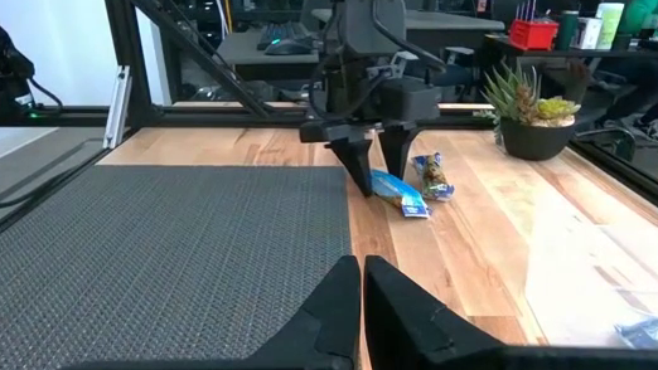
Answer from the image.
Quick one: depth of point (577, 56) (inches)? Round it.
92 in
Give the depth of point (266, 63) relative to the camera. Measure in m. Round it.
1.06 m
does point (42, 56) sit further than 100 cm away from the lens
yes
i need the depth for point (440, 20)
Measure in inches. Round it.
49 in
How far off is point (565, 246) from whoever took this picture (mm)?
405 mm
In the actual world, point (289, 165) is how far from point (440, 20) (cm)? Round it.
91 cm
